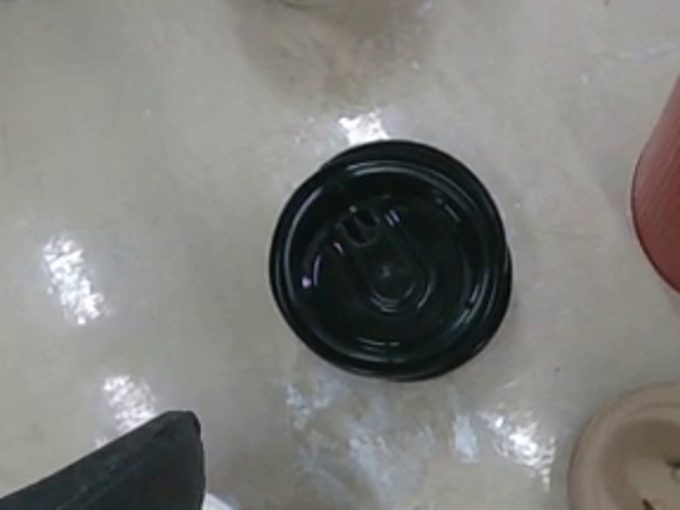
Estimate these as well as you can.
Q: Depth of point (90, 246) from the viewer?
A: 443 millimetres.
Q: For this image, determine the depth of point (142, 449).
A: 126 millimetres.
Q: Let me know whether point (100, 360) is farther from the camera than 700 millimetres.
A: Nope.
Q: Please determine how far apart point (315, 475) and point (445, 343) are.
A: 93 millimetres.
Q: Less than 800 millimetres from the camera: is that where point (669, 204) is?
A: Yep.
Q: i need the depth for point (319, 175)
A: 370 millimetres.
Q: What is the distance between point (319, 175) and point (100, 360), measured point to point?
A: 139 millimetres.
